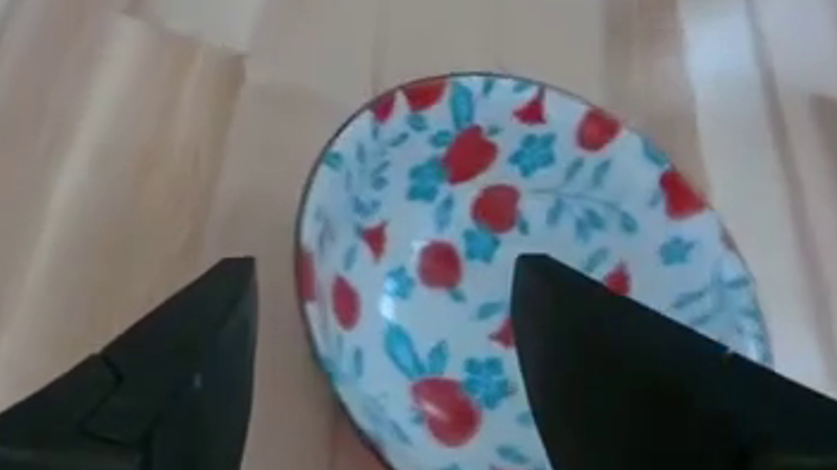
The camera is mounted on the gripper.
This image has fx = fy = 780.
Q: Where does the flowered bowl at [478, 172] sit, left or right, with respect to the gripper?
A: right
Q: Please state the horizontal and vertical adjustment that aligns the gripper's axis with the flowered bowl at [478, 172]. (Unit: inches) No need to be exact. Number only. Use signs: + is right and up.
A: 1, -1
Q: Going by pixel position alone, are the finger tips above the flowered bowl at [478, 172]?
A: no
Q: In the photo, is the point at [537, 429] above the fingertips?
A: no
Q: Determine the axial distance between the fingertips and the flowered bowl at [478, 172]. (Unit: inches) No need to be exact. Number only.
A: 4
